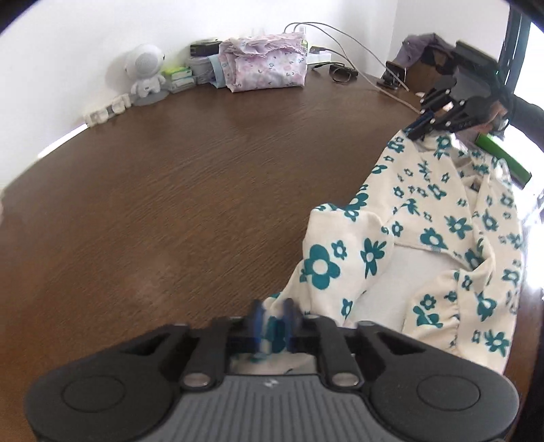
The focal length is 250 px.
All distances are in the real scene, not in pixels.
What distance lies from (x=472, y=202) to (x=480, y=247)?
0.315ft

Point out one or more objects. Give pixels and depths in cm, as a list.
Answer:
- garment (438, 238): 21.6 cm

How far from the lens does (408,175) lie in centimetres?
27.0

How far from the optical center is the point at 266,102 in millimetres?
394

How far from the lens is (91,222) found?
22.8 centimetres

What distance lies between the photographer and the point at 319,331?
9.0 centimetres

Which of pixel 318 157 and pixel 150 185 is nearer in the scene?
pixel 150 185

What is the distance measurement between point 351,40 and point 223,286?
113.0 cm

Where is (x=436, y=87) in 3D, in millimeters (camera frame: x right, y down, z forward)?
(276, -268, 295)

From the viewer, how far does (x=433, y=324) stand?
154 mm

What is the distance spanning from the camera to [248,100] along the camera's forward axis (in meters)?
0.399

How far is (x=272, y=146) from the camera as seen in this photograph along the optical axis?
1.004 feet

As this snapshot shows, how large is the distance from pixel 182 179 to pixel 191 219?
65mm

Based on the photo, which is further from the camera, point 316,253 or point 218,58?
point 218,58

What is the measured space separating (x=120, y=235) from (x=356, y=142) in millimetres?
319

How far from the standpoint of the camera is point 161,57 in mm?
370

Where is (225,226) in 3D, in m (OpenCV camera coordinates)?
(-0.042, -0.018, 0.227)

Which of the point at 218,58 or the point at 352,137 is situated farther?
the point at 218,58
